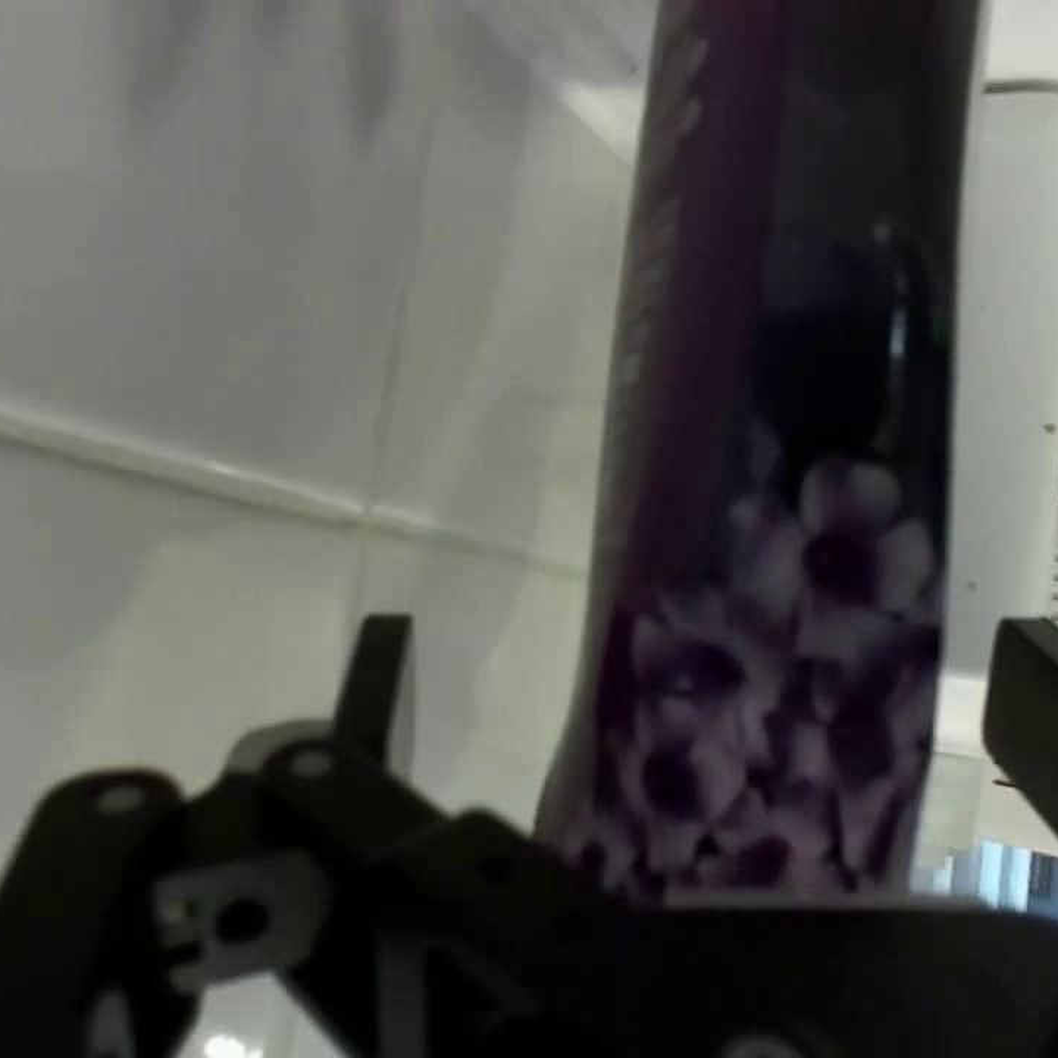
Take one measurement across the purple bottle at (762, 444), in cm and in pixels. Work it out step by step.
Real size: about 4.3 cm
Endpoints: (608, 421), (948, 472)
Size in pixels = sqrt((948 - 608)^2 + (472 - 421)^2) = 344 px
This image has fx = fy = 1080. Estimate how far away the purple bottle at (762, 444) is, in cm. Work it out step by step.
Depth = focal length * real size / size in pixels = 1080 * 4.3 / 344 = 13.5 cm
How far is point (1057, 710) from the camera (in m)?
0.140
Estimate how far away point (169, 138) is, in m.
0.164
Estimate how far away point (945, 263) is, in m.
0.132
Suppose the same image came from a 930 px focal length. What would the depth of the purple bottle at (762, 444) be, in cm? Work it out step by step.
Depth = focal length * real size / size in pixels = 930 * 4.3 / 344 = 11.6 cm
